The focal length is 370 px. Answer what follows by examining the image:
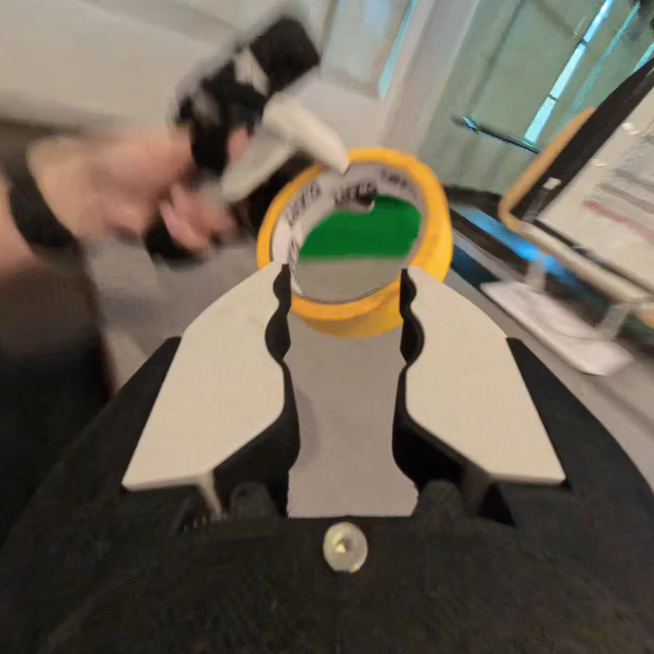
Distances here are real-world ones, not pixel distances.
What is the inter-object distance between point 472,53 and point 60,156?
3951mm

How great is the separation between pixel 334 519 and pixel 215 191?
8.81 inches

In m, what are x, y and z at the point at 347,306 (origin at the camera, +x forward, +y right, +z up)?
(0.158, 0.010, 0.011)

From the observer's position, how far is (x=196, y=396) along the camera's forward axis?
8.1 centimetres

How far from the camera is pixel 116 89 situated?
2.312m

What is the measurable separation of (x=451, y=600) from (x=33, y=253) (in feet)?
1.050

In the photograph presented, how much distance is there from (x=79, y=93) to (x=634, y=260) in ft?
9.696

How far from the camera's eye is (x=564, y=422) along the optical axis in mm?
71

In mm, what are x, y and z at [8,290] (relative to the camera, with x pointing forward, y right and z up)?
(604, -485, 65)

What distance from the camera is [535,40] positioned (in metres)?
3.690

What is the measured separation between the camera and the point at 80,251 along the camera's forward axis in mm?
413

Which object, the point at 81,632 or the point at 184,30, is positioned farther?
the point at 184,30

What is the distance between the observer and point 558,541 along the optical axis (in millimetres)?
56

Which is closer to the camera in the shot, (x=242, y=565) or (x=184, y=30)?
(x=242, y=565)

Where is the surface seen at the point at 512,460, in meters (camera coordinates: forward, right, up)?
(0.066, 0.033, -0.022)

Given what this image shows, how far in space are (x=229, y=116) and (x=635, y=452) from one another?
1.836 feet

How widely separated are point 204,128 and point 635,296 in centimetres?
55.5

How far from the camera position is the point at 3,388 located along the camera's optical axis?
409 millimetres

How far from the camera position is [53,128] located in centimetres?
226.1

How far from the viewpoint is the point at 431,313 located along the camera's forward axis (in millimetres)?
100
